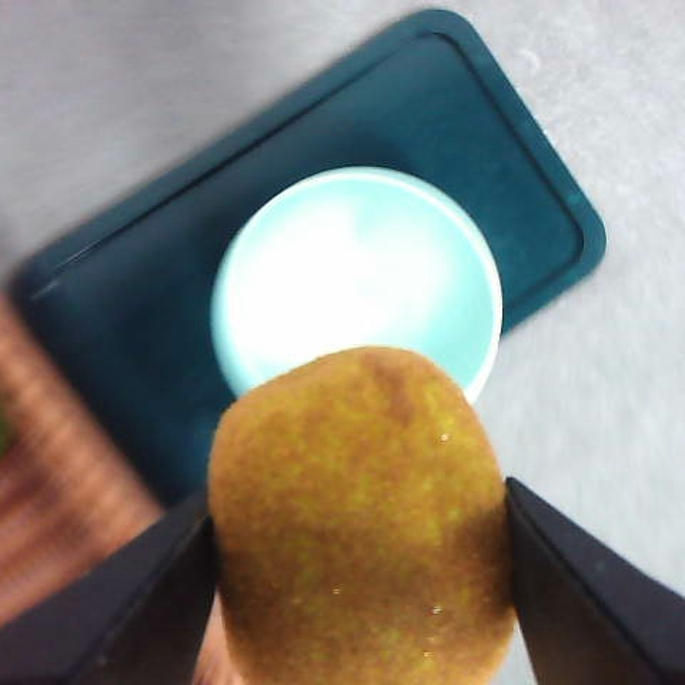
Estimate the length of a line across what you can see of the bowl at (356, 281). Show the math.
Physical size ≈ 12.1 cm
Edges: (216, 279), (500, 286)
Size in the image = sqrt((500 - 216)^2 + (286 - 279)^2) = 284 px
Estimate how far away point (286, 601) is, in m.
0.101
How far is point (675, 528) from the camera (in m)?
0.345
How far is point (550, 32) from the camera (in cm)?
34.0
